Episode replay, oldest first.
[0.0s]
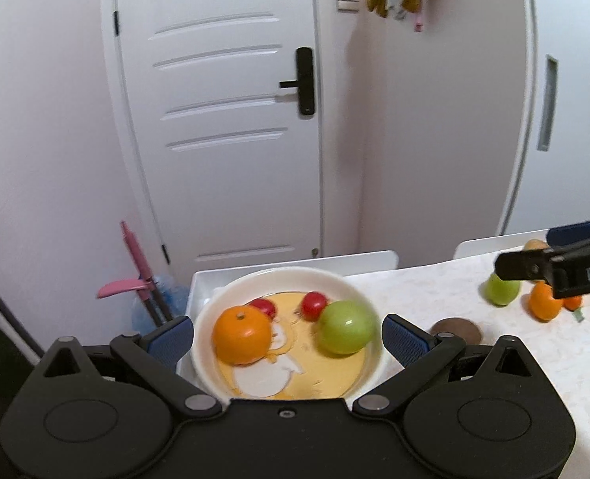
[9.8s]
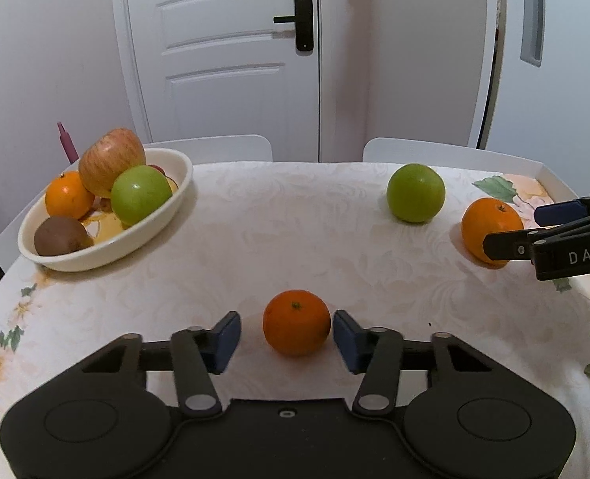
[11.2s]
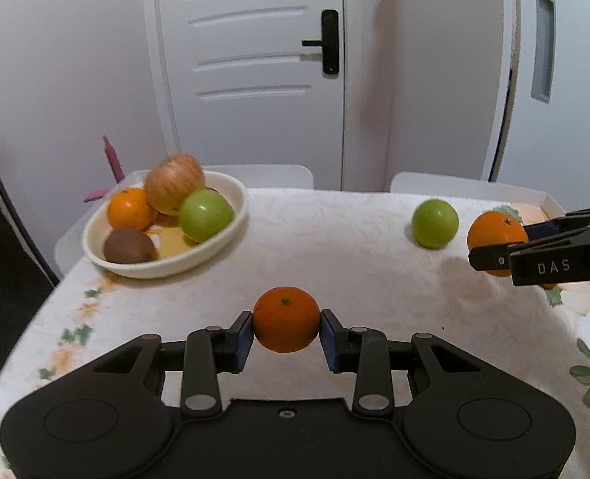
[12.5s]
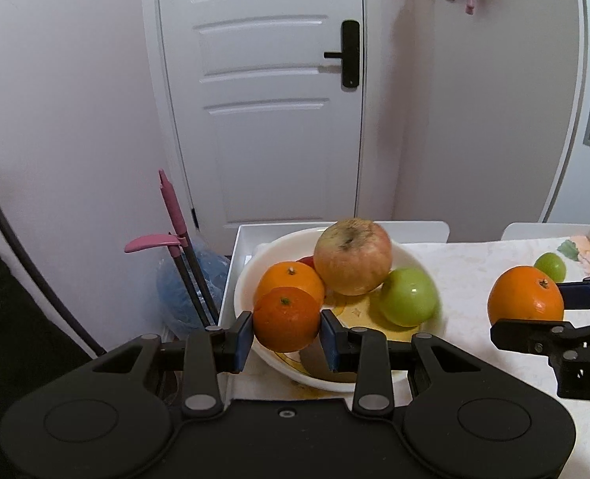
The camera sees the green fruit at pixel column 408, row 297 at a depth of 234 millimetres.
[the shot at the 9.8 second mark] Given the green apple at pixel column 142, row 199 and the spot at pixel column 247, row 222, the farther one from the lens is the spot at pixel column 247, row 222.
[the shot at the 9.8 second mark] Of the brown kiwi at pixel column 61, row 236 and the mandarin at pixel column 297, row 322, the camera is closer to the mandarin.
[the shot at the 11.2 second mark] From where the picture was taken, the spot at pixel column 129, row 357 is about 81 millimetres away.
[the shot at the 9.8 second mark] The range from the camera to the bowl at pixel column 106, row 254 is 188 millimetres.
